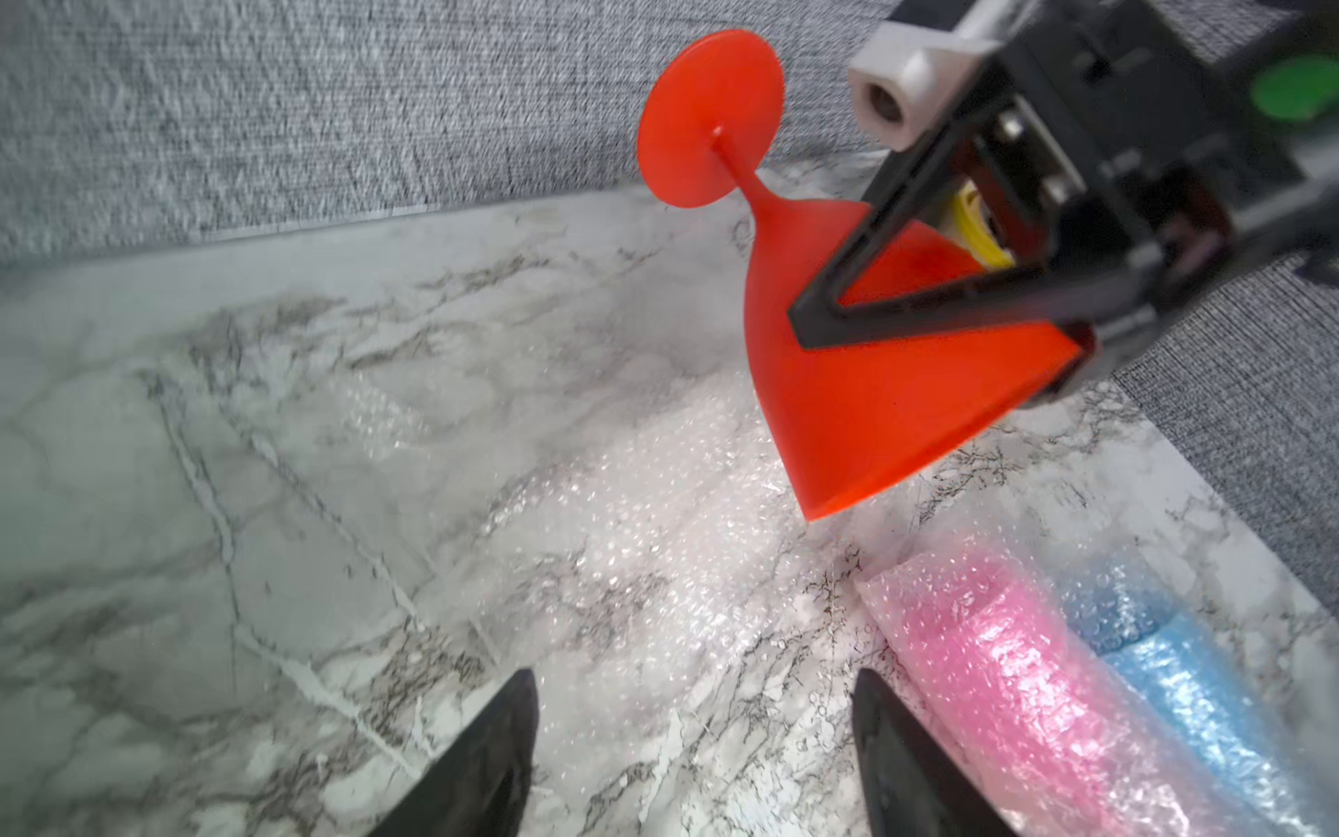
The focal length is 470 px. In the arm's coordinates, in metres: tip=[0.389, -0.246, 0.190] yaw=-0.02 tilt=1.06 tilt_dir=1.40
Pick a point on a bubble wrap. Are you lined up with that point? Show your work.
Bubble wrap: at (1062, 739)
Spot straight below the gripper: (595, 724)
Offset right in the picture ≈ 0.217 m
Offset up in the picture ≈ -0.008 m
Picture right, in the arm's axes = (cos(yaw), sin(yaw)) = (cos(-0.02), sin(-0.02)) = (1.000, -0.020)
Picture up, in the arm's axes = (-sin(yaw), cos(yaw)) = (0.020, 1.000)
Move = offset right · picture right + offset up · picture up = 0.217 · (1.000, -0.020) + (-0.008) · (0.020, 1.000) = (0.217, -0.012) m
Target = tip + move = (0.389, -0.246) + (0.217, -0.012) = (0.606, -0.258) m
Length of the move = √(0.217² + (-0.012)²) = 0.217 m
Lined up (within 0.02 m)? 0.217 ≥ 0.02, so no
